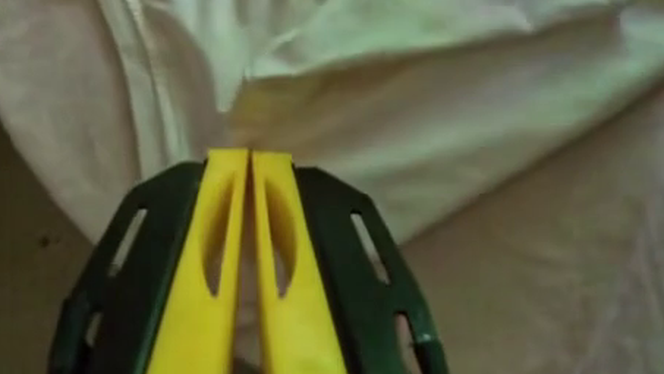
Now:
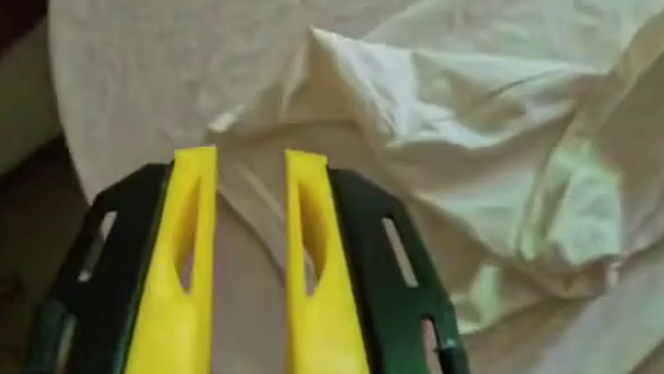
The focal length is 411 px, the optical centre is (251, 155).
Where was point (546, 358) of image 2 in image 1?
[370, 138]
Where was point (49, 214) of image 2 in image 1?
out of view
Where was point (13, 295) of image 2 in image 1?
out of view
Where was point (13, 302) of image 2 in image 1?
out of view
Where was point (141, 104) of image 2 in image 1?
out of view
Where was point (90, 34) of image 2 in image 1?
out of view
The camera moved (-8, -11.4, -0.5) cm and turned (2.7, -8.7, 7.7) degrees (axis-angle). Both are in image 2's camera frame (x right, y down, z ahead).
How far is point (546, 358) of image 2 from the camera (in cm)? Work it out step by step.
In image 1: (370, 138)
Lens distortion: too large to triangulate
Estimated depth ~ 16.8 cm
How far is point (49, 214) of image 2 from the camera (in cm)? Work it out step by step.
In image 1: out of view, so can't triangulate
Estimated depth ~ 118.9 cm
